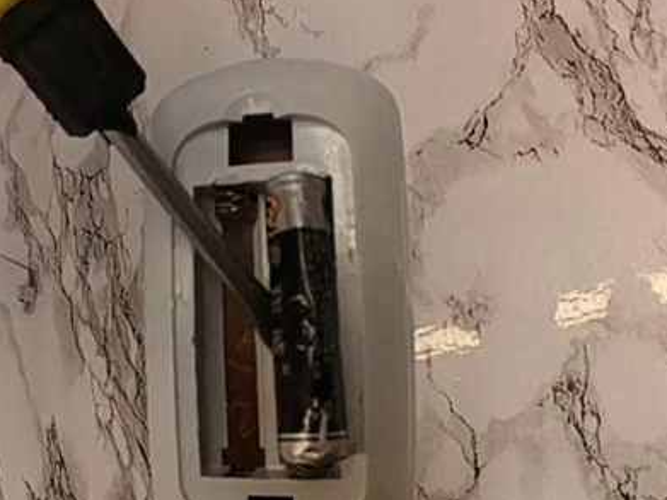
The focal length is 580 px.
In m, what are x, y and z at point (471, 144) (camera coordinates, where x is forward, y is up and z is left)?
(0.188, 0.035, -0.047)

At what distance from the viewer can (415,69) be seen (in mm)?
201

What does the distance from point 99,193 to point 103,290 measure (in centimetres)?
5.1

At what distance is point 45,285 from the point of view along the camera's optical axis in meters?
0.300

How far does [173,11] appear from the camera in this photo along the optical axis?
271 mm

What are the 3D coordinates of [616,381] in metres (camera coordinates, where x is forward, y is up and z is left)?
(0.157, -0.039, -0.086)

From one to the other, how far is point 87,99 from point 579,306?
151 millimetres

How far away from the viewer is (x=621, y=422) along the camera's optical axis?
15.4 cm

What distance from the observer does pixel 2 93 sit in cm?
35.8

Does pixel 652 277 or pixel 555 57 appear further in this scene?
pixel 555 57

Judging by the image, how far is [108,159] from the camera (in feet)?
0.926

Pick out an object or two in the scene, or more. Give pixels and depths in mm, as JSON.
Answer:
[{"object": "screwdriver", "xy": [48, 14], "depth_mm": 57}, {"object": "remote control", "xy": [381, 338], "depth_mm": 86}]

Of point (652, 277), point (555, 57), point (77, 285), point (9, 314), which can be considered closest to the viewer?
point (652, 277)

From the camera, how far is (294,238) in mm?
85

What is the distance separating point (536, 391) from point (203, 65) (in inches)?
7.82

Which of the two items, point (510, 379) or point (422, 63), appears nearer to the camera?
point (510, 379)

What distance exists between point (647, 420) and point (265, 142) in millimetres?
139

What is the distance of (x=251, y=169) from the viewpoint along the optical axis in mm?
87
